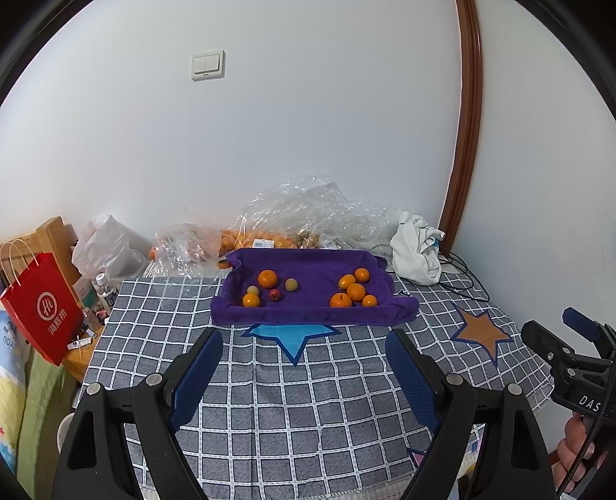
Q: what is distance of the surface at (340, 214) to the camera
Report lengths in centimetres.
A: 64.5 cm
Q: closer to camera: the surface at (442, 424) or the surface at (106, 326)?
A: The surface at (442, 424)
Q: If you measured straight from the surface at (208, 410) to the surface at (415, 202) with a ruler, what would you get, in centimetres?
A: 80.6 cm
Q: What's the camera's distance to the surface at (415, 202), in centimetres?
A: 72.3 cm
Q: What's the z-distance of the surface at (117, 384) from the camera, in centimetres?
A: 26.3 cm
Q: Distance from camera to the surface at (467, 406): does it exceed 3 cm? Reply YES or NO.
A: YES
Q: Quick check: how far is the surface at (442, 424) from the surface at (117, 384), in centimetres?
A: 43.5 cm
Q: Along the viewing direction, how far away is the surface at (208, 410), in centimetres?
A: 27.3 cm
